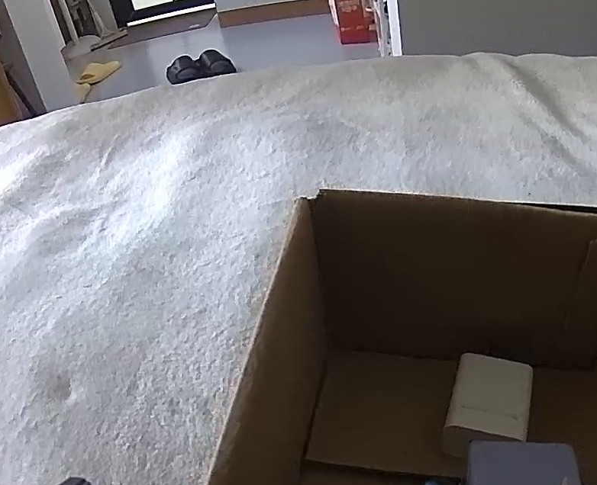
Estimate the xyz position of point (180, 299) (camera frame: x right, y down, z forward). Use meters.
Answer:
(-0.075, 0.035, 0.357)

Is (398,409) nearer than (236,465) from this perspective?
No

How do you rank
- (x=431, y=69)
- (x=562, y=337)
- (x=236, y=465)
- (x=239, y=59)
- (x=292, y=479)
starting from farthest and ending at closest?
(x=239, y=59) → (x=431, y=69) → (x=562, y=337) → (x=292, y=479) → (x=236, y=465)

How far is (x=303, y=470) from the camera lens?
23.3 centimetres

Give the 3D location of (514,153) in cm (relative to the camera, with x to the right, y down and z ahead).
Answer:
(18.7, -8.3, 46.8)

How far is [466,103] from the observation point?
558mm

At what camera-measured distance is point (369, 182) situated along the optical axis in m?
0.455

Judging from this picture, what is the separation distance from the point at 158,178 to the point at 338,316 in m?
0.310

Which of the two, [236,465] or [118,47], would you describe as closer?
[236,465]

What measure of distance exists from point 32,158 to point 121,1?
2.825 m

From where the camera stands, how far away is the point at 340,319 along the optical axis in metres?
0.270

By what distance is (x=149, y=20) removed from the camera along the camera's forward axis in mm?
3100

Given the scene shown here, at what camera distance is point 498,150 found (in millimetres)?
474

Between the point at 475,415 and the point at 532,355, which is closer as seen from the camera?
the point at 475,415

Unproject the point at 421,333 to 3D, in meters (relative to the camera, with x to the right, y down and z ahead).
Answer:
(0.059, 0.042, 0.265)

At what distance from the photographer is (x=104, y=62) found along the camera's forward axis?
2.585 meters

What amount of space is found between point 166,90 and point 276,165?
0.296 meters

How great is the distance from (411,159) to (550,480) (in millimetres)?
344

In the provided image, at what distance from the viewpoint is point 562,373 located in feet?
0.838

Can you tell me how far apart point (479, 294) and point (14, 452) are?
10.02 inches

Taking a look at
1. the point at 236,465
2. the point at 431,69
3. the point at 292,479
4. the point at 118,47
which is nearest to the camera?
the point at 236,465

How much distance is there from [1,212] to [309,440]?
441 mm

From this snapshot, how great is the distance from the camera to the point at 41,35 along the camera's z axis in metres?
1.655
